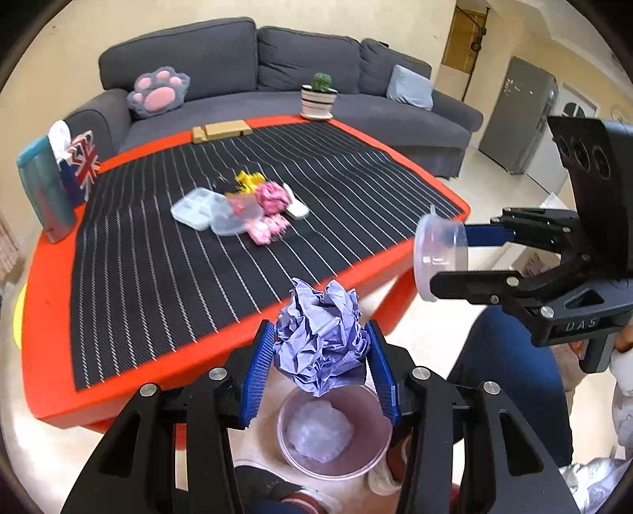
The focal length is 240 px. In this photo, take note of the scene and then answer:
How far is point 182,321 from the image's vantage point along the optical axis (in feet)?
0.587

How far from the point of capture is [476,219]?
1.285m

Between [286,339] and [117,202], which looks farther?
[117,202]

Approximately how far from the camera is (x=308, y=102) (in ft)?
1.705

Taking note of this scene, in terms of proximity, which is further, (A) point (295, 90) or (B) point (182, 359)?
(A) point (295, 90)

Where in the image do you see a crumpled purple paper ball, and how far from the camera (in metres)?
(319, 341), 0.098 metres

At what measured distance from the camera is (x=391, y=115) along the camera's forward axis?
95.9 centimetres

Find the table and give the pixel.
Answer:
(47,300)

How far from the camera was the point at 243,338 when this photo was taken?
0.592 ft

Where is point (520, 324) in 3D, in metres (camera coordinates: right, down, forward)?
(0.278, 0.078, 0.244)

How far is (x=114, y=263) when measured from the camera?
7.91 inches

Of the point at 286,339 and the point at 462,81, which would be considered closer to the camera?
the point at 286,339

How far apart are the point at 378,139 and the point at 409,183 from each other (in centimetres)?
73.9

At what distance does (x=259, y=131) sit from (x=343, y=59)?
1.101 meters

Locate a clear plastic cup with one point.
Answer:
(439, 253)

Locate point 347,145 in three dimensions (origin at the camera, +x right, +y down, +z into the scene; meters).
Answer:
(0.060, -0.258, 0.464)

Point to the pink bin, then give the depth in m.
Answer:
[372, 460], 0.327 m

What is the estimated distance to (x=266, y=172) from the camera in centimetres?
34.0

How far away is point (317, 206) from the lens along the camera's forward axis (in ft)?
1.001

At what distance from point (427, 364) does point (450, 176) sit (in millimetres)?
1502

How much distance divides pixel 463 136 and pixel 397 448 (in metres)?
1.800
